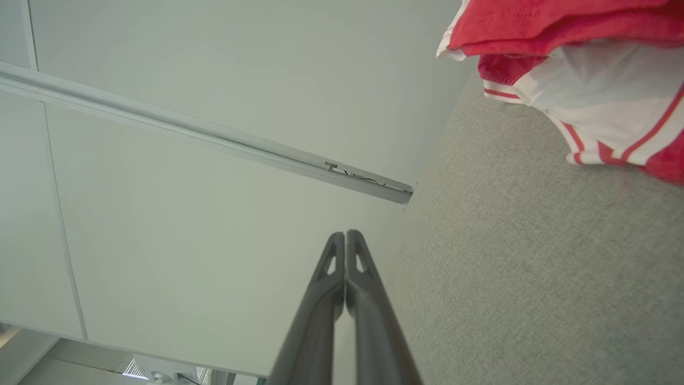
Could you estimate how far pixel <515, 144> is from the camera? Approximately 23.1 centimetres.
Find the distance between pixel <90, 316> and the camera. I'd estimate 96.6 centimetres.
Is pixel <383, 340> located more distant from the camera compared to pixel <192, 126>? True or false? false
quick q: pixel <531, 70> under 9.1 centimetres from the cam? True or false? false
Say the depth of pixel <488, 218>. I'd say 23.1 centimetres.
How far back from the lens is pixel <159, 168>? Roughly 74.5 centimetres from the viewpoint.
